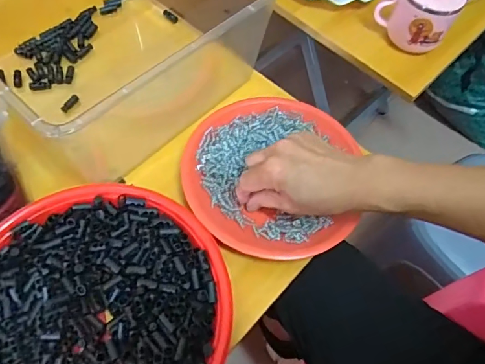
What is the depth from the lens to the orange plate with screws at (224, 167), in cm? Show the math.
Edge pixels: (182, 153), (361, 153)
Real size across the line of sight ≈ 19.7 cm
Size in pixels = 361 - 182 = 179 px
Focal length ≈ 420 px
Depth = focal length * real size / size in pixels = 420 * 19.7 / 179 = 46.2 cm
